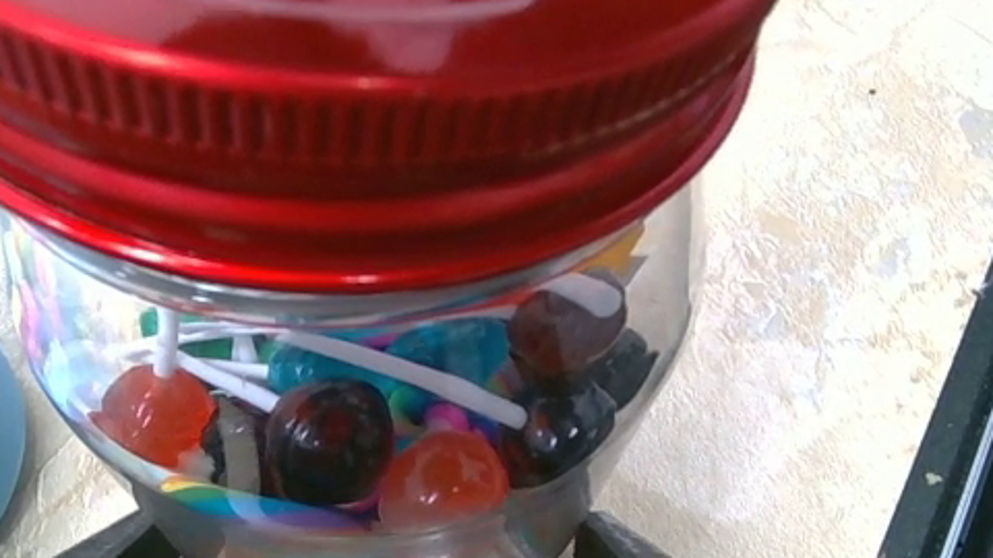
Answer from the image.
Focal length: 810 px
From the tips of the fingers, how far is it to the round red lid? Reply in plain English.
The separation between the fingertips and the round red lid measures 4.4 inches.

